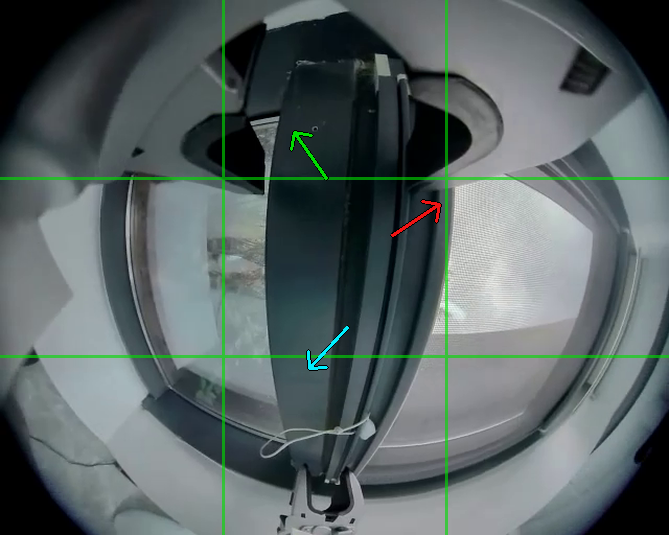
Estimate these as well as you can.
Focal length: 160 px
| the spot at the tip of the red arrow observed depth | 9.1 cm |
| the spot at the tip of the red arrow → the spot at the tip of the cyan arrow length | 17.2 cm |
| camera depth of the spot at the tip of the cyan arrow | 13.3 cm |
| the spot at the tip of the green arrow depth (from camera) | 10.1 cm |
